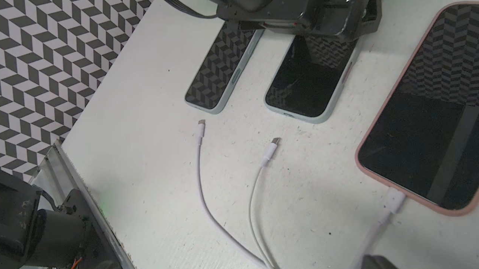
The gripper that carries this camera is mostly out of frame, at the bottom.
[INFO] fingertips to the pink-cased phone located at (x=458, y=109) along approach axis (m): 0.096
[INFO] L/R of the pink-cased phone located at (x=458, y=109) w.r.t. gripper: right
